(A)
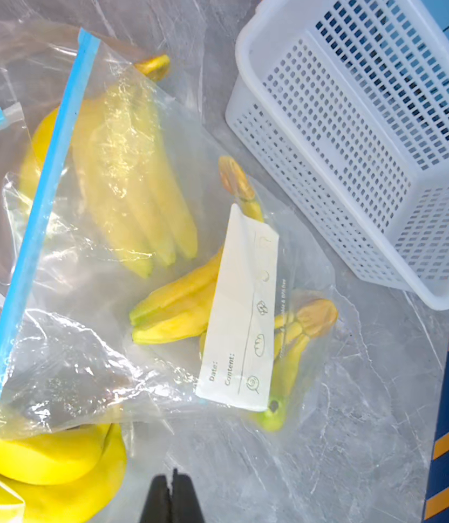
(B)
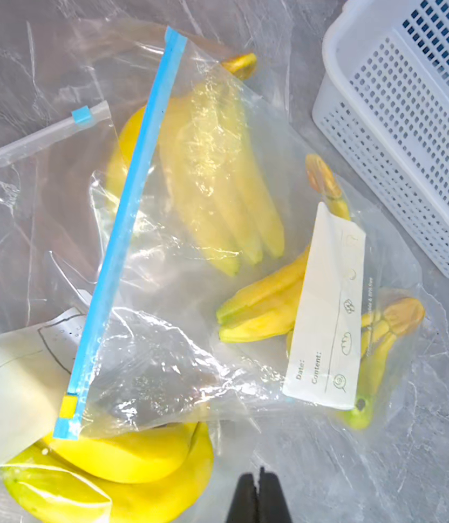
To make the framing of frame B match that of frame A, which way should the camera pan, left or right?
right
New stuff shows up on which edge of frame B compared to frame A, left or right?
left
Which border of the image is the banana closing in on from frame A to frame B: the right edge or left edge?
right edge
